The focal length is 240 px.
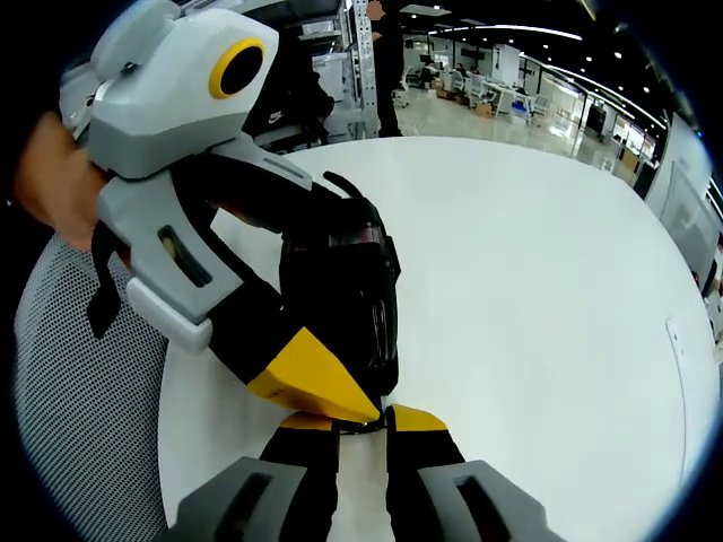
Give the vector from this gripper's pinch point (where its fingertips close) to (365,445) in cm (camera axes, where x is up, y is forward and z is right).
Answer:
(-2.8, -1.1, -0.3)

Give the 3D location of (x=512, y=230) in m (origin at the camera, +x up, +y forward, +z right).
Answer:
(0.058, 0.206, 0.152)

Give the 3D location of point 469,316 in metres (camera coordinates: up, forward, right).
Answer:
(-0.021, 0.157, 0.075)

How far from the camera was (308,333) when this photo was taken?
0.07 metres

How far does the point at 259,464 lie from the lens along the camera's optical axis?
5.3 cm

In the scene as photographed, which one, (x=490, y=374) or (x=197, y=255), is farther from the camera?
(x=490, y=374)

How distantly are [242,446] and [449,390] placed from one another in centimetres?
13.6

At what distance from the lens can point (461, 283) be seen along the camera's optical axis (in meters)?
0.17

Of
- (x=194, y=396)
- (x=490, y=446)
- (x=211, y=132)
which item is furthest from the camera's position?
(x=194, y=396)

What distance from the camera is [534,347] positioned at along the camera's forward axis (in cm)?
13.7

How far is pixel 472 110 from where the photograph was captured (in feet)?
9.78

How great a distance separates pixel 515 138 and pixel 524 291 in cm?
359.8

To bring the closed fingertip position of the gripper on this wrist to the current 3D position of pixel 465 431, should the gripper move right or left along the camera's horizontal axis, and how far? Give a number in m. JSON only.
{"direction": "right", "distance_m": 0.056}

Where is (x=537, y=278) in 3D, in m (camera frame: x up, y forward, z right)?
(0.008, 0.171, 0.153)

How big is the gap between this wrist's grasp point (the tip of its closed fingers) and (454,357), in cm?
5.9

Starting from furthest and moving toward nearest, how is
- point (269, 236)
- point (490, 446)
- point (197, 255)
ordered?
1. point (269, 236)
2. point (490, 446)
3. point (197, 255)

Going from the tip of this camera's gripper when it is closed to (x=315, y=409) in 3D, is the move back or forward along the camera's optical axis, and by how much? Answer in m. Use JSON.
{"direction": "back", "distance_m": 0.048}

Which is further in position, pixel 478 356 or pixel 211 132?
pixel 478 356

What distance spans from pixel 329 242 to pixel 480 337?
122 mm

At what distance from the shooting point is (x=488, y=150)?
0.34 m

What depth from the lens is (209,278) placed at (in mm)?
64

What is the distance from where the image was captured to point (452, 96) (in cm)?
313.0

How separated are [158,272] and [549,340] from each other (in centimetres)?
22.5

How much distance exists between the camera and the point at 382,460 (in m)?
0.11

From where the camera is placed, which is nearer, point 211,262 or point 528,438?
point 211,262

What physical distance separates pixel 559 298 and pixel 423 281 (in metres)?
0.13
